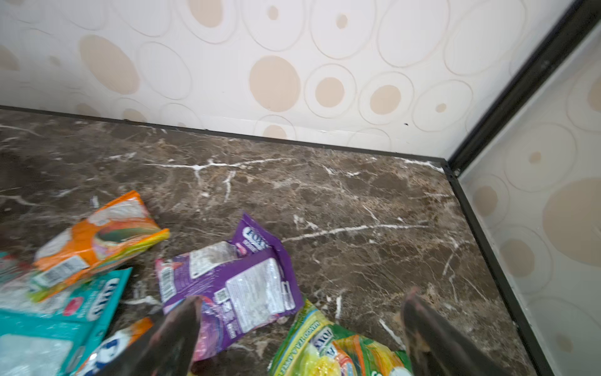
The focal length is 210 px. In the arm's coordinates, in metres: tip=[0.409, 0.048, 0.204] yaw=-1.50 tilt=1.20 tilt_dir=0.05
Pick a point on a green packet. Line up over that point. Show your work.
Green packet: pixel (322, 349)
Spot straight below the gripper: (289, 354)
Gap right in the image ≈ 0.033 m
Gap up in the image ≈ 0.005 m
Image right, in the arm's axes = (cos(yaw), sin(yaw)) = (cos(-1.50), sin(-1.50)) = (0.071, -0.997)
Image up, in the arm's axes = (-sin(yaw), cos(yaw)) = (0.997, 0.071)
Move = gap right × image right + gap up × image up = 0.033 × (0.071, -0.997) + 0.005 × (0.997, 0.071) = (0.007, -0.033) m
New position = tip + move = (0.409, 0.048) + (0.007, -0.033) = (0.416, 0.015) m
Length of the move = √(0.007² + (-0.033)²) = 0.034 m
Already lined up (within 0.02 m)? 0.034 ≥ 0.02, so no
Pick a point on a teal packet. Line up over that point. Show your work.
Teal packet: pixel (53, 332)
Spot straight below the gripper: (289, 354)
Gap right in the image ≈ -0.244 m
Gap up in the image ≈ 0.012 m
Image right, in the arm's axes = (cos(yaw), sin(yaw)) = (cos(-1.50), sin(-1.50)) = (0.071, -0.997)
Image up, in the arm's axes = (-sin(yaw), cos(yaw)) = (0.997, 0.071)
Move = gap right × image right + gap up × image up = -0.244 × (0.071, -0.997) + 0.012 × (0.997, 0.071) = (-0.005, 0.244) m
New position = tip + move = (0.409, 0.048) + (-0.005, 0.244) = (0.404, 0.292) m
Length of the move = √((-0.005)² + 0.244²) = 0.244 m
Already lined up (within 0.02 m)? 0.244 ≥ 0.02, so no
